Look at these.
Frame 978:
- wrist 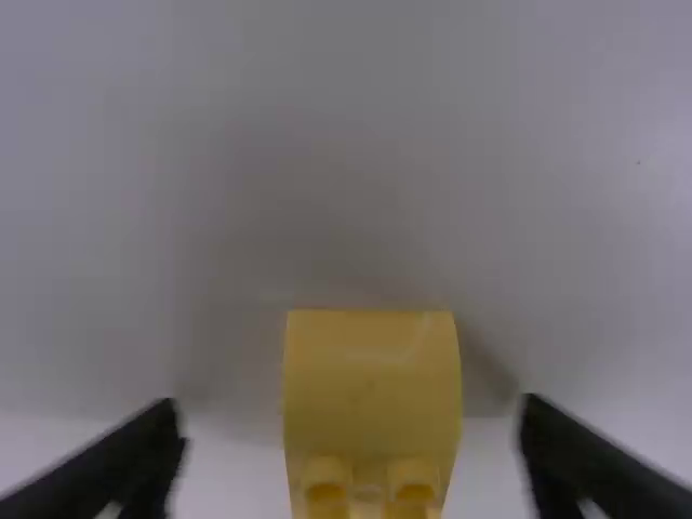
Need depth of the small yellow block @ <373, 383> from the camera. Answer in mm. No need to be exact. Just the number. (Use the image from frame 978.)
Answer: 75
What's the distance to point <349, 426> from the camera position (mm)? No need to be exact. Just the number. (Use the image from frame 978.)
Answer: 75
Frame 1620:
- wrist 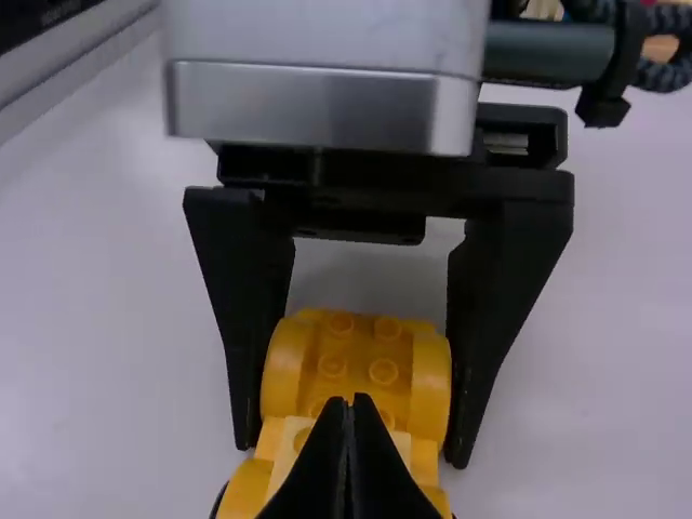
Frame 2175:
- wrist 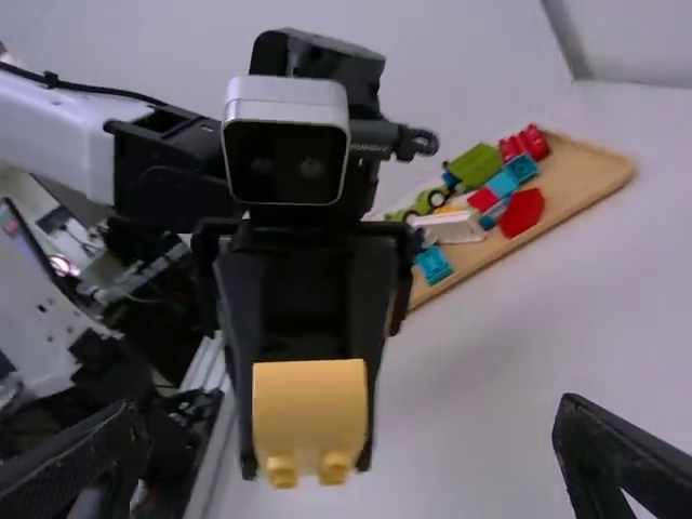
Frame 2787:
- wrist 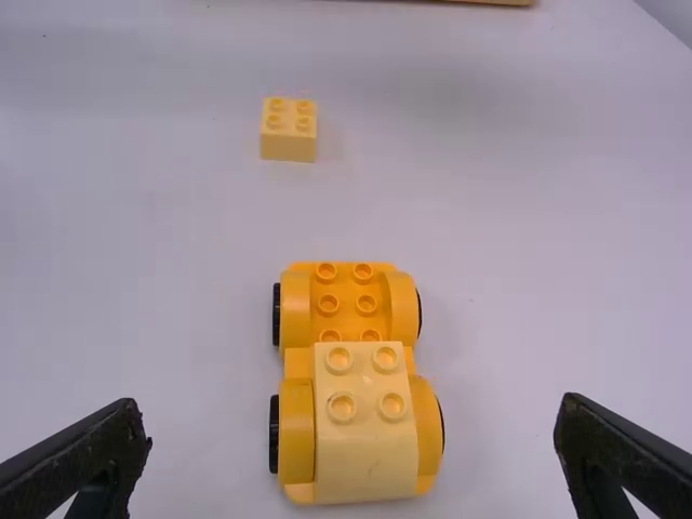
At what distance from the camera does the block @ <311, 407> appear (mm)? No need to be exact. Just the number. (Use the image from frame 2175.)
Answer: 117
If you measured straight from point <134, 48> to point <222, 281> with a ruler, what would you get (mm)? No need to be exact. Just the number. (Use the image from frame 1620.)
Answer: 324
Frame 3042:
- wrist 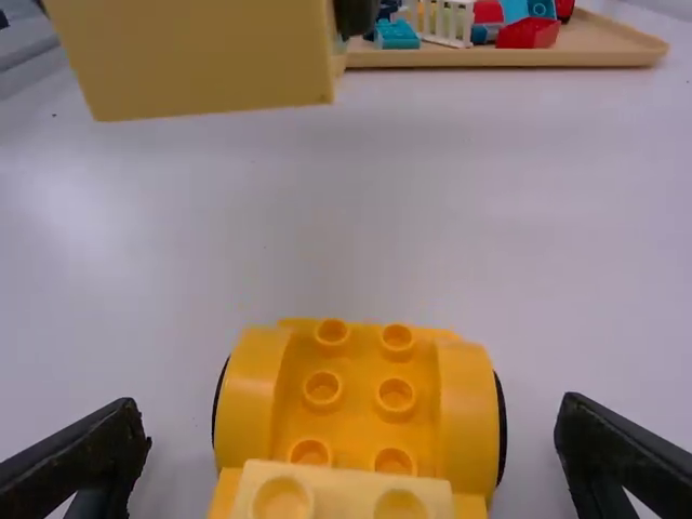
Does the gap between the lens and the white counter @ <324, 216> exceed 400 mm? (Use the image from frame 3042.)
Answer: no
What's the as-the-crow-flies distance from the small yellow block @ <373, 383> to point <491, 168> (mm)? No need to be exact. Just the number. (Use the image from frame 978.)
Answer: 42
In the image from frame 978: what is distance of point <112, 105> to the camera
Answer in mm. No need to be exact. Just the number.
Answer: 64
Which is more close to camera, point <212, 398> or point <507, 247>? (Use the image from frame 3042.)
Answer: point <212, 398>
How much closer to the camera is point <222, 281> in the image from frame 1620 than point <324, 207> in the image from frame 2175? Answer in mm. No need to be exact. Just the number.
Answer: 69
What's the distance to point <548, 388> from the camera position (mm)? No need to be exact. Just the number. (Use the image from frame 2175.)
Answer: 313
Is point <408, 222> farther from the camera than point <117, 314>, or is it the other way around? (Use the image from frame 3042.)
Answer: point <408, 222>
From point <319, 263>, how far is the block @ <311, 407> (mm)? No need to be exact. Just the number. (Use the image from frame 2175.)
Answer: 75
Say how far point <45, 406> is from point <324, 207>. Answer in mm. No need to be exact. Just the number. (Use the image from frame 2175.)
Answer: 357
